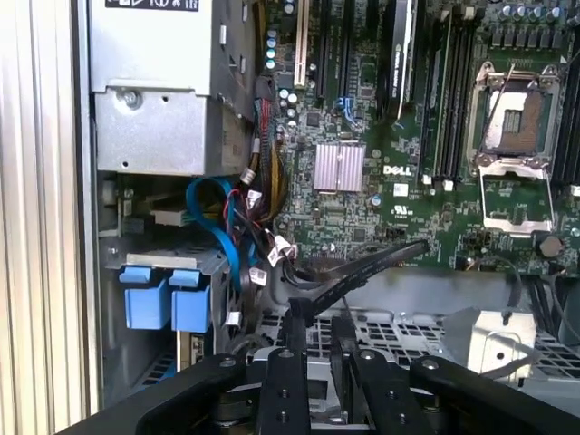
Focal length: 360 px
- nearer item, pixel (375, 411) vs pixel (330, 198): pixel (375, 411)
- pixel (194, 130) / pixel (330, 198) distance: 6.9 inches
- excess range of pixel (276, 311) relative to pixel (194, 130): 7.0 inches
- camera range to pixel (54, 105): 7.5 inches
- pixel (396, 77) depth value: 10.0 inches
